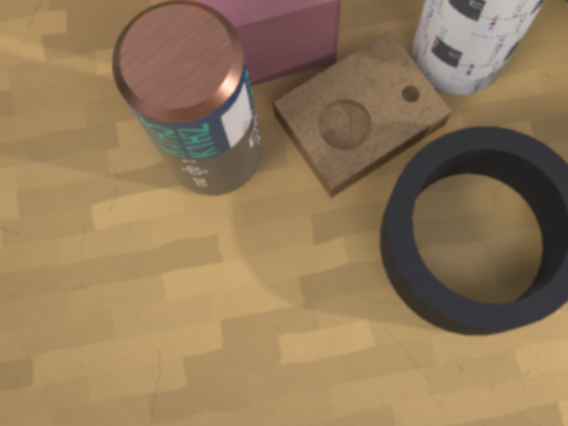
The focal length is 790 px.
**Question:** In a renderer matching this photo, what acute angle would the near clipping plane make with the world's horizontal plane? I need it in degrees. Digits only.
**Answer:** 12

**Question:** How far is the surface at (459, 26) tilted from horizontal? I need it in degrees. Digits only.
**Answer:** 90

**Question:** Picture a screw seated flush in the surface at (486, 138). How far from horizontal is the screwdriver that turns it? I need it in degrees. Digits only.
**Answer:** 90

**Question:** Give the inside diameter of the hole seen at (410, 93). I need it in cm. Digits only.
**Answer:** 1

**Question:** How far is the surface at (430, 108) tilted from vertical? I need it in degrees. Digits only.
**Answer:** 90

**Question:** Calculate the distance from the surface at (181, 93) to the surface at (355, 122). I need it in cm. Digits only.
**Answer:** 14

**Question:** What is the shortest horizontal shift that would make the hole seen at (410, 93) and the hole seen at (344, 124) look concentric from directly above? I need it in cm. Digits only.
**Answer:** 4

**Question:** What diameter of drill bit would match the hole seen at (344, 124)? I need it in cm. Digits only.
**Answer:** 3

